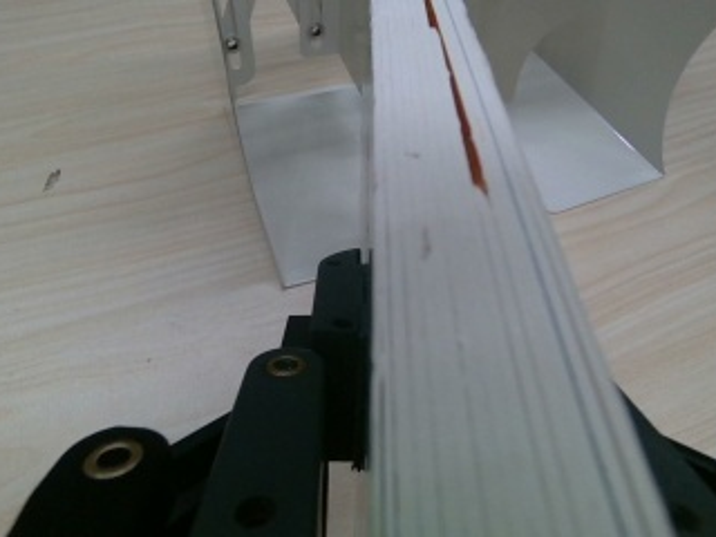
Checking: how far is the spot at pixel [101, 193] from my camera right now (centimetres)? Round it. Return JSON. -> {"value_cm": 25}
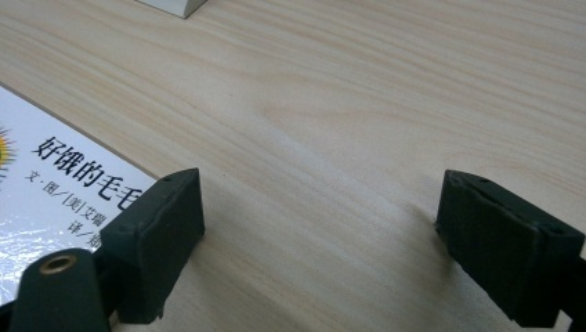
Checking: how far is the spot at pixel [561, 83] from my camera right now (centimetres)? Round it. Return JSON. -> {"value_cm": 13}
